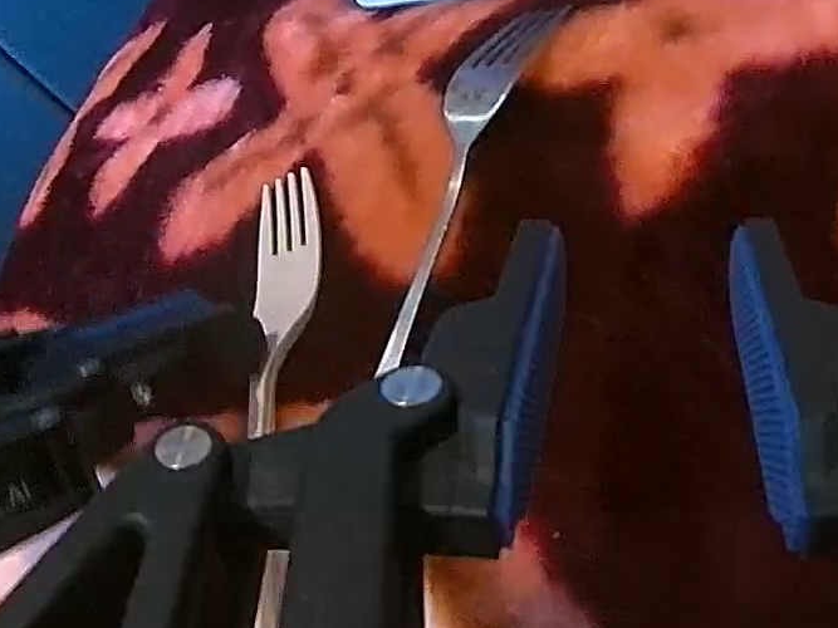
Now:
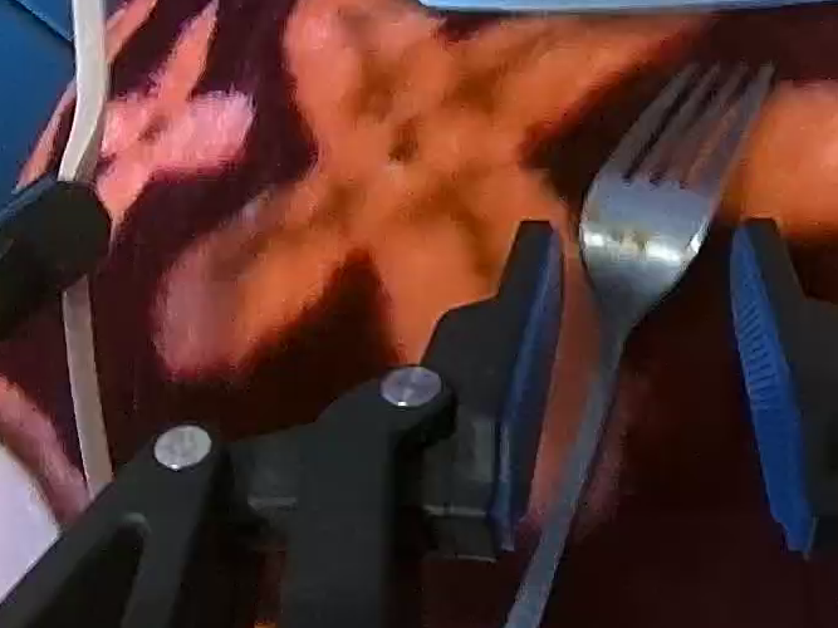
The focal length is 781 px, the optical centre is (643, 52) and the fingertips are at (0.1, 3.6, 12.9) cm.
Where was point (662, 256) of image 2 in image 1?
[488, 103]
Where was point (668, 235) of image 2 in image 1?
[493, 92]
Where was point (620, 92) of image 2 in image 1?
[481, 31]
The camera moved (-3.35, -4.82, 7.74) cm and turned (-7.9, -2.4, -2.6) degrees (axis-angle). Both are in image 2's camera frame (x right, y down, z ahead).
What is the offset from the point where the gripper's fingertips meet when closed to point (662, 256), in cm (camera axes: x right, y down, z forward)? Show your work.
Match in image 1: (488, 103)
Lens distortion: small
Without the rotation = (488, 103) rotated by (7.9, 2.4, 2.6) degrees = (522, -11)
Shift in y = -11 - 256 = -267 px
Pixels from centre = -11 - 52 = -63 px
Depth = (focal length * move down - pixels from centre * move ahead) / shift = (781 * (-4.82) - (-63) * 7.74) / (-267) = (-3764.42 - (-487.62)) / (-267) = -3276.8 / (-267) = 12.3 cm
Right of the camera = (x - centre x) * depth / focal length = (662 - 643) * 12.3 / 781 = 0.3 cm
Down from the camera = (y - centre y) * depth / focal length = (256 - 52) * 12.3 / 781 = 3.2 cm
From the fingertips = (right, down, depth) - fingertips = (0.3, 3.2, 12.3) - (0.1, 3.6, 12.9) = (0.2, -0.4, -0.6) cm
Between the fingers? yes
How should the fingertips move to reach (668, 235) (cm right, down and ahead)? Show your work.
Match in image 1: (493, 92)
Lens distortion: small
Without the rotation = (493, 92) rotated by (7.9, 2.4, 2.6) degrees = (527, -22)
Shift in y = -22 - 235 = -257 px
Pixels from centre = -22 - 52 = -74 px
Depth = (focal length * move down - pixels from centre * move ahead) / shift = (781 * (-4.82) - (-74) * 7.74) / (-257) = (-3764.42 - (-572.76)) / (-257) = -3191.66 / (-257) = 12.4 cm
Right of the camera = (x - centre x) * depth / focal length = (668 - 643) * 12.4 / 781 = 0.4 cm
Down from the camera = (y - centre y) * depth / focal length = (235 - 52) * 12.4 / 781 = 2.9 cm
From the fingertips = (right, down, depth) - fingertips = (0.4, 2.9, 12.4) - (0.1, 3.6, 12.9) = (0.3, -0.7, -0.5) cm
Between the fingers? yes
